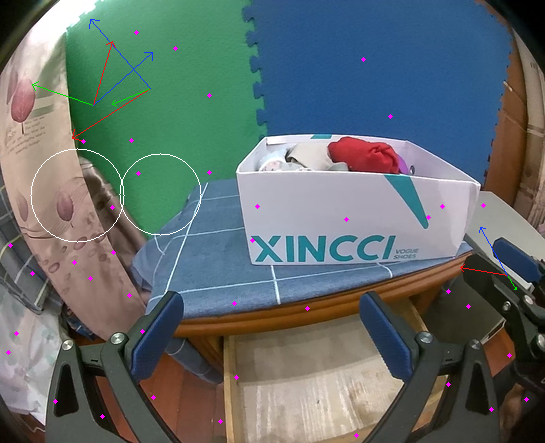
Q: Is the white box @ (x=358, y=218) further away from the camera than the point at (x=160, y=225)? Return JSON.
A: {"result": false}
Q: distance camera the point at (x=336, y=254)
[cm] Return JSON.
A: {"result_cm": 22.8}
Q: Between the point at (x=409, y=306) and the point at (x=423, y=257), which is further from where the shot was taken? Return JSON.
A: {"result": "point at (x=409, y=306)"}
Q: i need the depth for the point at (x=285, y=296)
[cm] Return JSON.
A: {"result_cm": 19.2}
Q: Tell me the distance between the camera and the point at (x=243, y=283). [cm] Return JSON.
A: {"result_cm": 21.6}
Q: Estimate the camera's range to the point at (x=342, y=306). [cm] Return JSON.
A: {"result_cm": 20.0}
